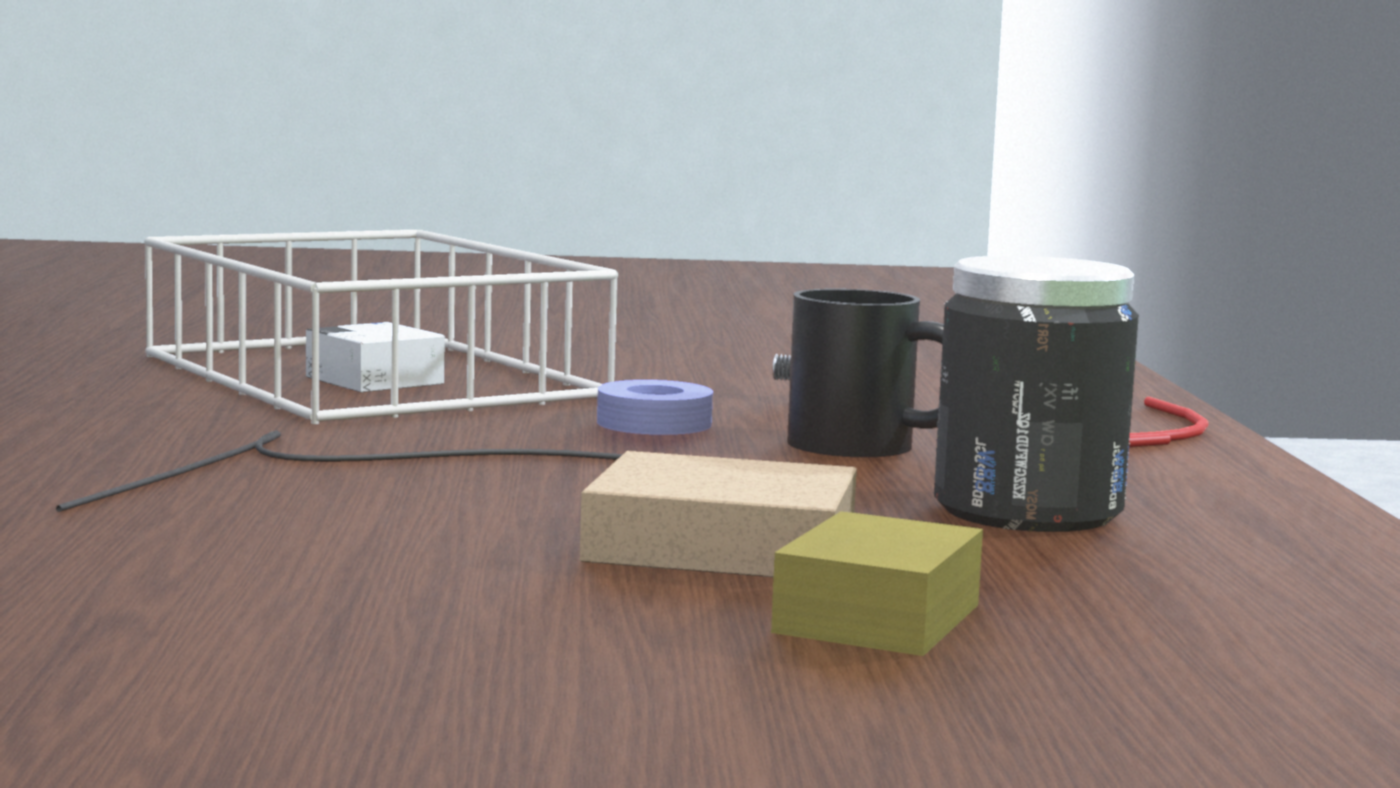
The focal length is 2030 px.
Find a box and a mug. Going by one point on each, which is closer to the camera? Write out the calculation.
Box: at (706, 511), depth ≈ 81.2 cm
Mug: at (856, 372), depth ≈ 104.6 cm
Compare the depths: 81.2 < 104.6
Answer: box
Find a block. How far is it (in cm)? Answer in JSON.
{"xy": [877, 582], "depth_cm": 71.7}
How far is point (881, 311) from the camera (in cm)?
104.2
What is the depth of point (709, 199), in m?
5.539
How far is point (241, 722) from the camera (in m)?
0.622
